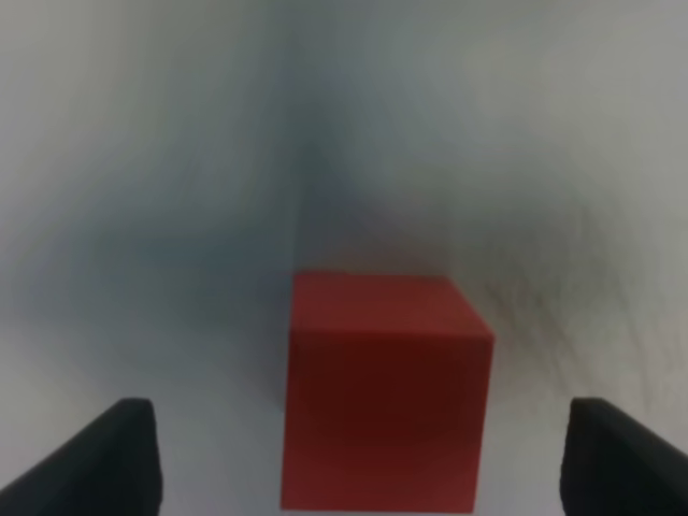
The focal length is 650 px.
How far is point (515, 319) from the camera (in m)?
0.174
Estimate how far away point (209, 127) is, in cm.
16.0
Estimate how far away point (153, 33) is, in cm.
15.5
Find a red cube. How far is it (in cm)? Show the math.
Pixel: (390, 352)
Opposite edges: (288, 389), (485, 400)
Size in pixels = √((485 - 288)² + (400 - 389)²) = 197 px
True size ≈ 4.0 cm
Distance = focal length · true size / size in pixels = 650 · 4.0 / 197 = 13.2 cm
